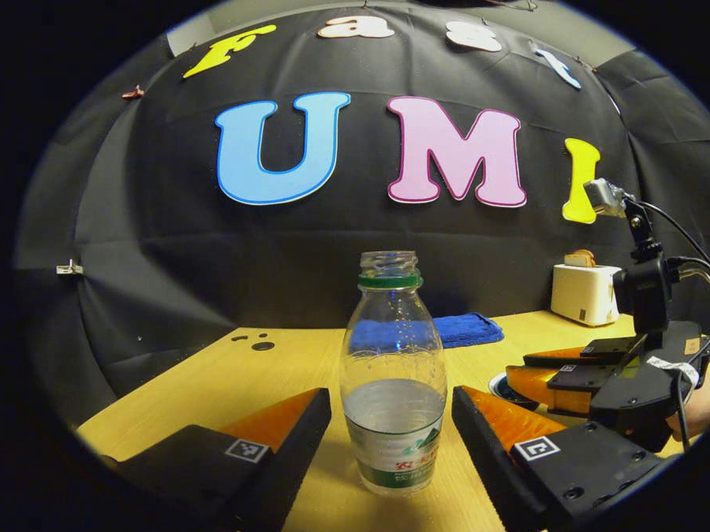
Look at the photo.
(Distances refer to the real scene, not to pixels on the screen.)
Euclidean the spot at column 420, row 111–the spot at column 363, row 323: 58 cm.
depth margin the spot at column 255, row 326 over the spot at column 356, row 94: 15 cm.
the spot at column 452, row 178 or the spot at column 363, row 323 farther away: The spot at column 452, row 178.
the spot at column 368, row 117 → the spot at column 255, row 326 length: 64 cm.
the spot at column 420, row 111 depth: 48 cm.
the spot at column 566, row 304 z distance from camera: 52 cm.
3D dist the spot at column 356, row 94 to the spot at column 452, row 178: 33 cm.
